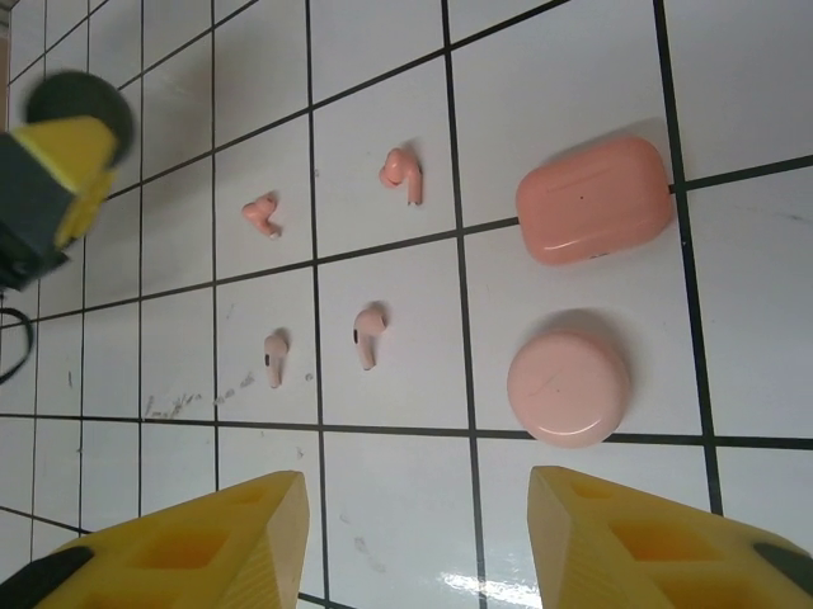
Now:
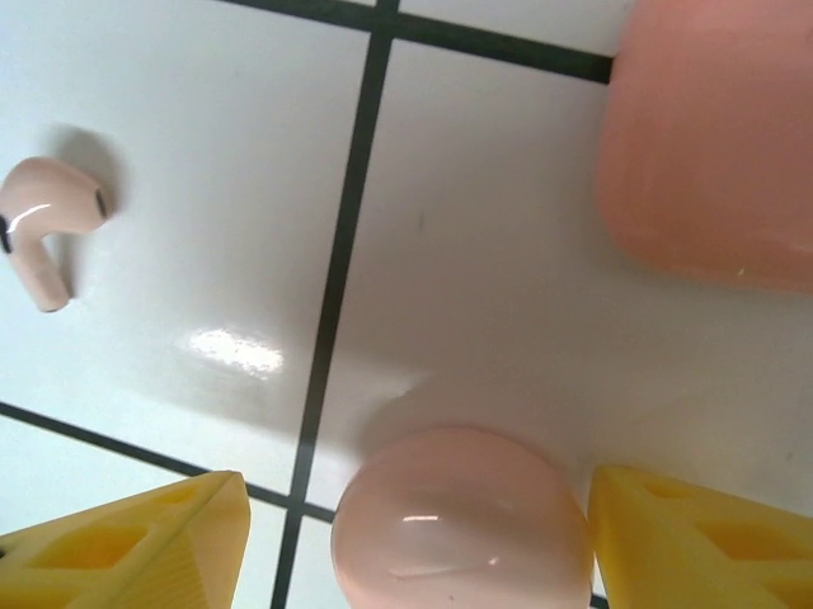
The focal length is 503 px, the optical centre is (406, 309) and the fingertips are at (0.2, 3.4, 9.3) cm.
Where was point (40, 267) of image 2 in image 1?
[365, 348]
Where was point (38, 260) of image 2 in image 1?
[365, 346]
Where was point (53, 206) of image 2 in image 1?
[369, 323]
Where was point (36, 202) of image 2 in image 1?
[364, 323]
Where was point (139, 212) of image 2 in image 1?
[396, 321]
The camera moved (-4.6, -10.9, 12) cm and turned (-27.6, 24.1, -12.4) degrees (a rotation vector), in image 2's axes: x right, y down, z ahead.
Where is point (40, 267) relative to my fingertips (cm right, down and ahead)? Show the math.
In image 1: (365, 348)
Lens distortion: small
Without the rotation = (365, 348) rotated by (27.6, -24.1, 12.4) degrees = (132, 37)
Parallax in y = 37 − 267 = -230 px
Pixels from centre = 37 − 309 = -272 px
Depth = (focal length × move down − pixels from centre × move ahead) ÷ parallax = (503 × (-10.9) − (-272) × 12) ÷ (-230) = (-5482.7 − (-3264)) ÷ (-230) = -2218.7 ÷ (-230) = 9.6 cm
Right of the camera = (x − centre x) × depth ÷ focal length = (40 − 406) × 9.6 ÷ 503 = -7.0 cm
Down from the camera = (y − centre y) × depth ÷ focal length = (267 − 309) × 9.6 ÷ 503 = -0.8 cm
Offset = (right, down, depth) − fingertips = (-7.0, -0.8, 9.6) − (0.2, 3.4, 9.3) = (-7.2, -4.2, 0.3) cm
Between the fingers? no
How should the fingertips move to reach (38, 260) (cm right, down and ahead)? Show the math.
In image 1: (365, 346)
Lens distortion: small
Without the rotation = (365, 346) rotated by (27.6, -24.1, 12.4) degrees = (132, 35)
Parallax in y = 35 − 260 = -225 px
Pixels from centre = 35 − 309 = -274 px
Depth = (focal length × move down − pixels from centre × move ahead) ÷ parallax = (503 × (-10.9) − (-274) × 12) ÷ (-225) = (-5482.7 − (-3288)) ÷ (-225) = -2194.7 ÷ (-225) = 9.8 cm
Right of the camera = (x − centre x) × depth ÷ focal length = (38 − 406) × 9.8 ÷ 503 = -7.2 cm
Down from the camera = (y − centre y) × depth ÷ focal length = (260 − 309) × 9.8 ÷ 503 = -1.0 cm
Offset = (right, down, depth) − fingertips = (-7.2, -1.0, 9.8) − (0.2, 3.4, 9.3) = (-7.4, -4.4, 0.5) cm
Between the fingers? no
